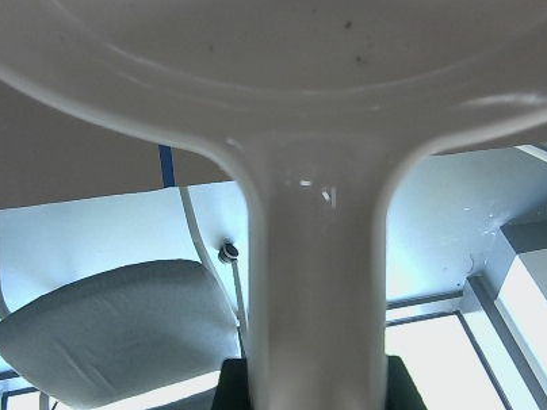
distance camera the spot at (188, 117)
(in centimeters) ~17.1 cm.
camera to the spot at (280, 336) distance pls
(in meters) ~0.139 m.
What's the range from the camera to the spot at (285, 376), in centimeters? ~13.8 cm.
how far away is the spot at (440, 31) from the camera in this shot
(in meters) ~0.201 m.
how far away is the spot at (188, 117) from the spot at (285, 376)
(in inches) ~2.9 in.
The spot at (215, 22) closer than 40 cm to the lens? Yes.
